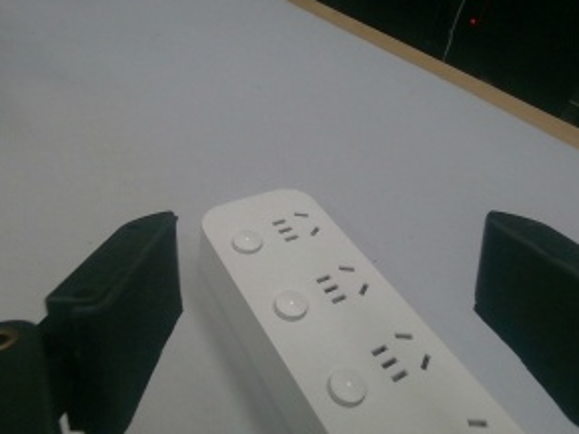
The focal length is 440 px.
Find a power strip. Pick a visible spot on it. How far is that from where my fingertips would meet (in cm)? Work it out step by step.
Where the fingertips would meet: pixel (316, 235), depth ≈ 11.2 cm
Power strip: pixel (371, 387), depth ≈ 16.7 cm
Forward = object depth − fingertip depth = 16.7 − 11.2 = 5.5 cm
Right of the fingertips ≈ 2.6 cm
Down from the fingertips ≈ 6.2 cm
Total distance = √(forward² + right² + down²) = √(5.5² + 2.6² + 6.2²) = 8.7 cm
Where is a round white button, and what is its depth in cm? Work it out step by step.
Position in the image: (345, 385)
Opposite edges: (332, 374), (359, 400)
Apparent size = √((359 − 332)² + (400 − 374)²) = 37 px
True size ≈ 1.4 cm
Depth = focal length × true size ÷ apparent size = 440 × 1.4 ÷ 37 = 16.6 cm
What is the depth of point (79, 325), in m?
0.062
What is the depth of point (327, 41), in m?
0.538
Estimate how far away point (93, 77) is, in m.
0.381
